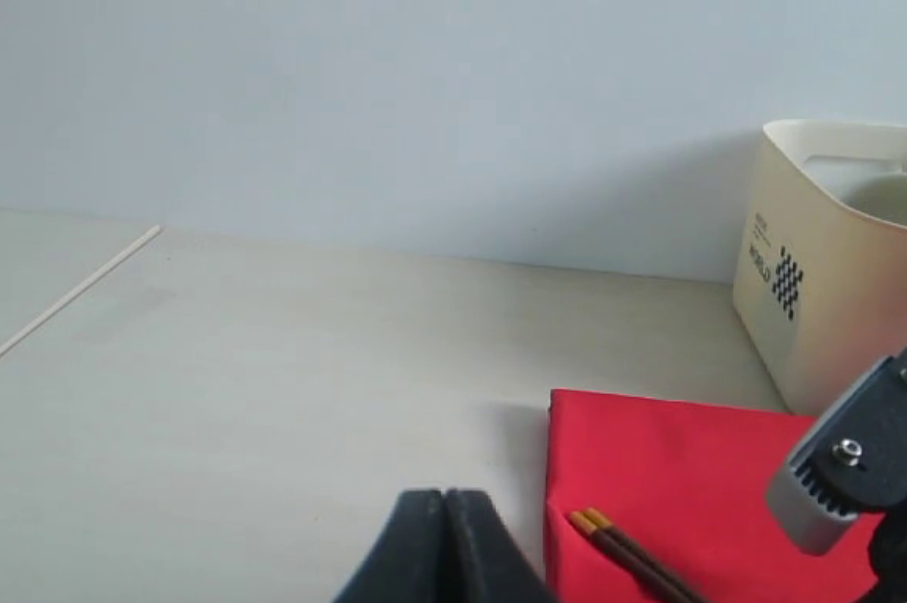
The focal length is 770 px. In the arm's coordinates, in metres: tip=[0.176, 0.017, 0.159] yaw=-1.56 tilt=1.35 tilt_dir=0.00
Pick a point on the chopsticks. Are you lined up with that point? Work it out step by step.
Chopsticks: at (665, 586)
Where the gripper would land if lowered vertically: below the picture
Gap right in the picture ≈ 0.104 m
Gap up in the picture ≈ 0.149 m
Picture right, in the arm's axes = (cos(yaw), sin(yaw)) = (cos(-1.56), sin(-1.56)) = (0.011, -1.000)
Picture up, in the arm's axes = (-sin(yaw), cos(yaw)) = (1.000, 0.011)
Move = gap right × picture right + gap up × picture up = 0.104 × (0.011, -1.000) + 0.149 × (1.000, 0.011) = (0.150, -0.102) m
Target = tip + move = (0.176, 0.017) + (0.150, -0.102) = (0.326, -0.085) m
Length of the move = √(0.150² + (-0.102)²) = 0.181 m
Lined up (within 0.02 m)? 0.181 ≥ 0.02, so no
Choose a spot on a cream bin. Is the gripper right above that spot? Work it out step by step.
Cream bin: at (837, 297)
Where the gripper would land if lowered vertically: below the picture
Gap right in the picture ≈ 0.225 m
Gap up in the picture ≈ 0.297 m
Picture right, in the arm's axes = (cos(yaw), sin(yaw)) = (cos(-1.56), sin(-1.56)) = (0.011, -1.000)
Picture up, in the arm's axes = (-sin(yaw), cos(yaw)) = (1.000, 0.011)
Move = gap right × picture right + gap up × picture up = 0.225 × (0.011, -1.000) + 0.297 × (1.000, 0.011) = (0.299, -0.222) m
Target = tip + move = (0.176, 0.017) + (0.299, -0.222) = (0.475, -0.205) m
Length of the move = √(0.299² + (-0.222)²) = 0.372 m
Lined up (within 0.02 m)? 0.372 ≥ 0.02, so no
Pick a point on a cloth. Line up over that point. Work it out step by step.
Cloth: at (679, 467)
Where the gripper would land if lowered vertically: below the picture
Gap right in the picture ≈ 0.133 m
Gap up in the picture ≈ 0.232 m
Picture right, in the arm's axes = (cos(yaw), sin(yaw)) = (cos(-1.56), sin(-1.56)) = (0.011, -1.000)
Picture up, in the arm's axes = (-sin(yaw), cos(yaw)) = (1.000, 0.011)
Move = gap right × picture right + gap up × picture up = 0.133 × (0.011, -1.000) + 0.232 × (1.000, 0.011) = (0.233, -0.130) m
Target = tip + move = (0.176, 0.017) + (0.233, -0.130) = (0.409, -0.113) m
Length of the move = √(0.233² + (-0.130)²) = 0.267 m
Lined up to begin with (within 0.02 m)? 0.267 ≥ 0.02, so no
